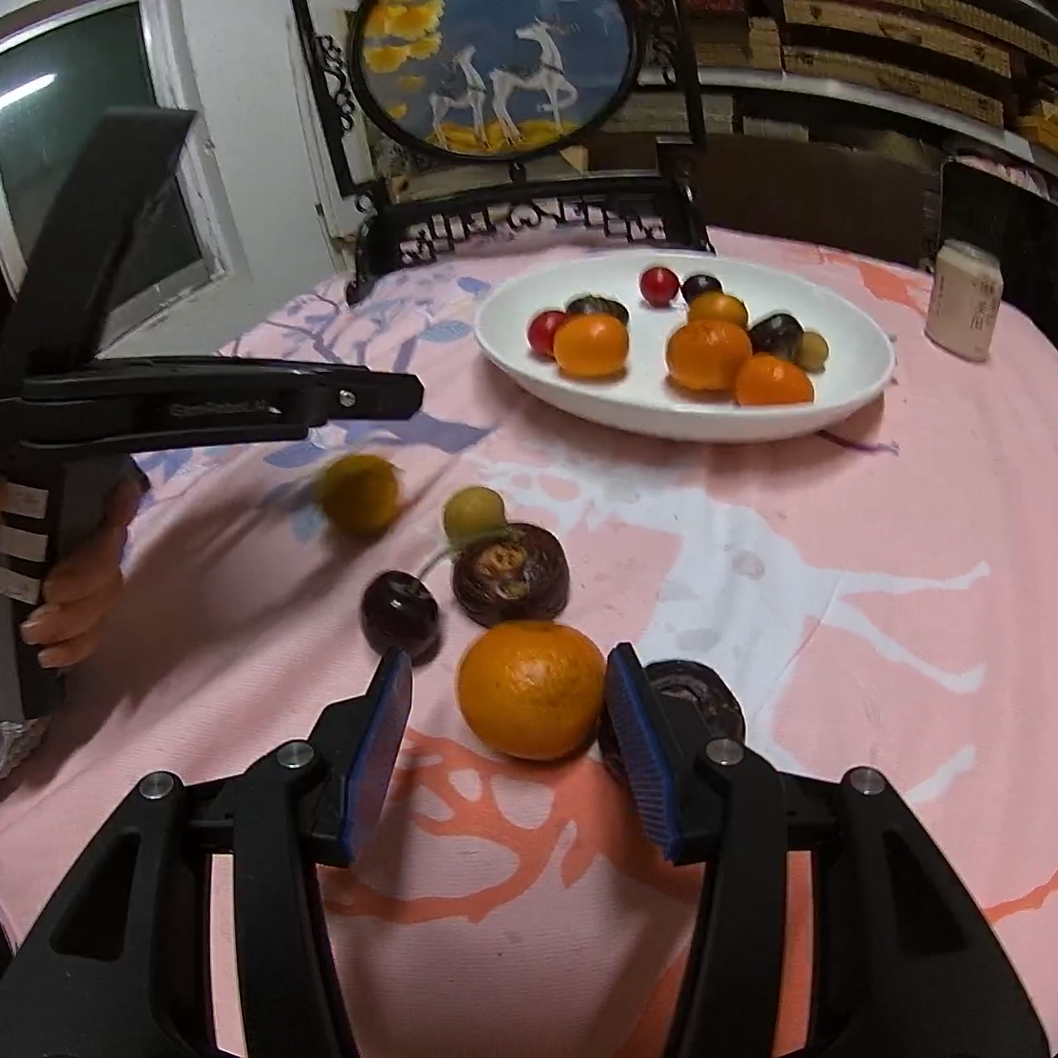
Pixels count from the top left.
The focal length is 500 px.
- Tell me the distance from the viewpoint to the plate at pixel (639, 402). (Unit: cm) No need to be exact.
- 19 centimetres
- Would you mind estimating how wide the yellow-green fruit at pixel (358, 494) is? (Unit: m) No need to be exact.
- 0.03 metres
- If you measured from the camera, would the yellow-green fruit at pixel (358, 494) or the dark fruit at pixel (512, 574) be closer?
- the dark fruit
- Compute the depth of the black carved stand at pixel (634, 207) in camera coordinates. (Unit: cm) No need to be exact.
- 45 centimetres
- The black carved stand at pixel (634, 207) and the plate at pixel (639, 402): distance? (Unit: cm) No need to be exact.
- 40 centimetres
